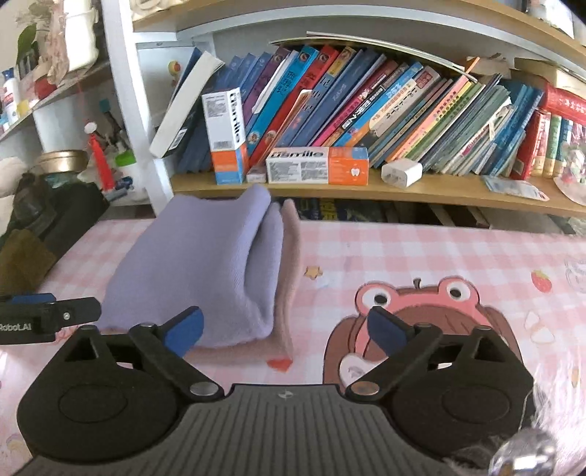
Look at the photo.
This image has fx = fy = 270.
When the bookshelf at (366,190) and the pink checked mat at (421,253) are compared by distance to the camera, the closer is the pink checked mat.
Seen from the camera, point (282,338) lies at a depth of 19.1 cm.
Straight-line distance, point (144,76) to the pink checked mat at (421,253): 48.4 cm.
Relative to the camera, point (135,247) sits at a depth of 26.9 cm.
